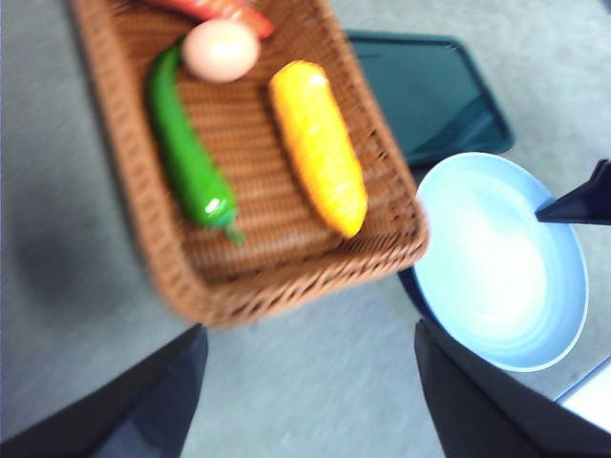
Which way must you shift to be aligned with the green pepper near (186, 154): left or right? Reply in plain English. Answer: Left, that's it.
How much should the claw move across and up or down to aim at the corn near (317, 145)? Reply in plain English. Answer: 2 mm right and 18 mm up to line up with the corn near (317, 145).
